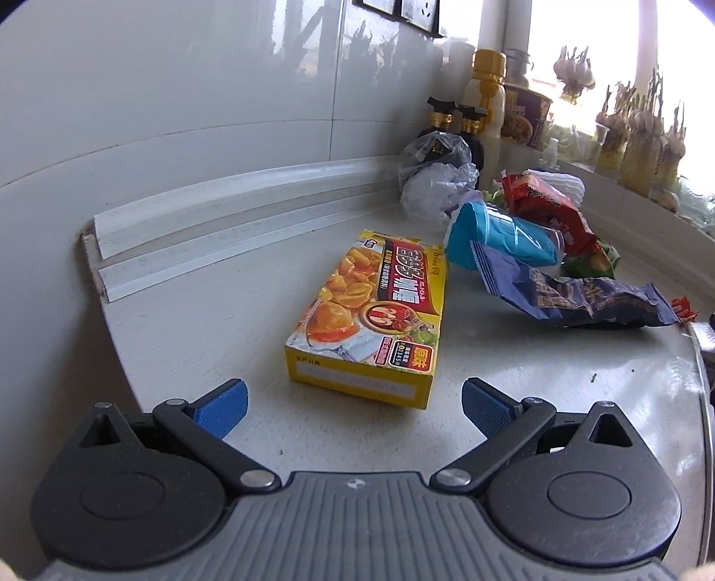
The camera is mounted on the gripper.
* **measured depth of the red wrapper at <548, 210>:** 22.3 cm.
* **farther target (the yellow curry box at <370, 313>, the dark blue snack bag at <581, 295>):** The dark blue snack bag.
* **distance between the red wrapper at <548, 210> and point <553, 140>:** 20.9 cm.
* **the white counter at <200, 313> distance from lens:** 18.3 cm.
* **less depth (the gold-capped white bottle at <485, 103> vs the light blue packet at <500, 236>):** The light blue packet.
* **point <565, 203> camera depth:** 21.7 cm.
